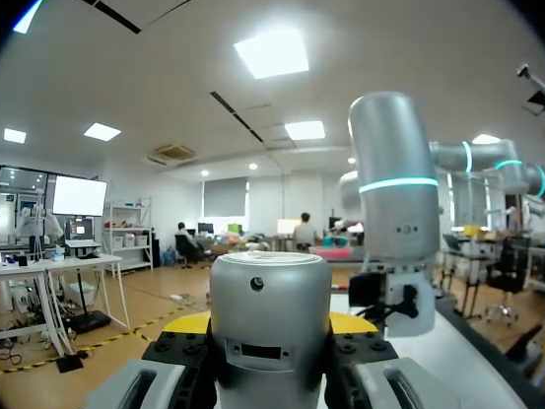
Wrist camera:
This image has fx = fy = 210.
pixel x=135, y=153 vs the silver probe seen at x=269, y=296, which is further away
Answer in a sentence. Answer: Seen from the camera, of pixel x=135, y=153 and the silver probe seen at x=269, y=296 the further one is pixel x=135, y=153.
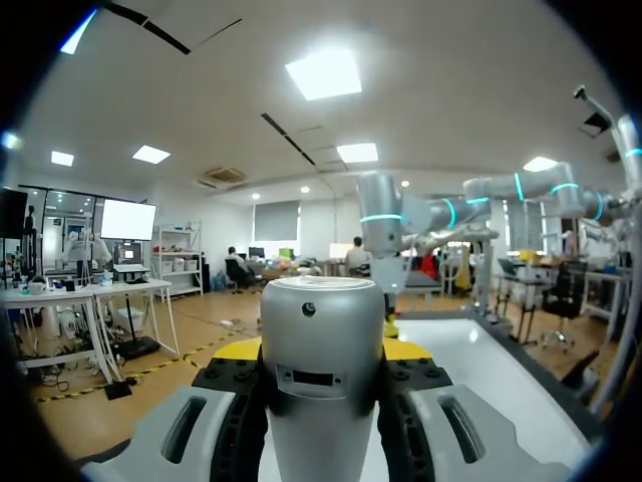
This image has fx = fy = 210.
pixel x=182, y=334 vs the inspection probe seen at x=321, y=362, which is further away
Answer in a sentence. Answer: Seen from the camera, of pixel x=182, y=334 and the inspection probe seen at x=321, y=362 the further one is pixel x=182, y=334.
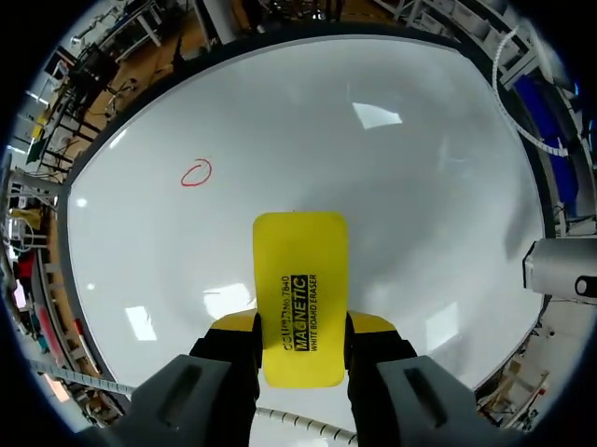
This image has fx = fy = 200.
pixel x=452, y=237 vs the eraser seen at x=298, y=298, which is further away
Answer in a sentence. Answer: Seen from the camera, of pixel x=452, y=237 and the eraser seen at x=298, y=298 the further one is pixel x=452, y=237.
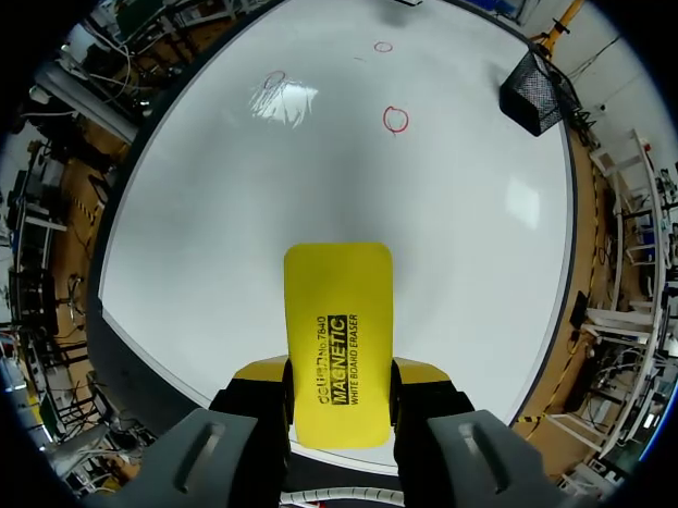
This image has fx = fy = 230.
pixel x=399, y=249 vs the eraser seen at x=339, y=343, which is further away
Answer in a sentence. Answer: Seen from the camera, of pixel x=399, y=249 and the eraser seen at x=339, y=343 the further one is pixel x=399, y=249.
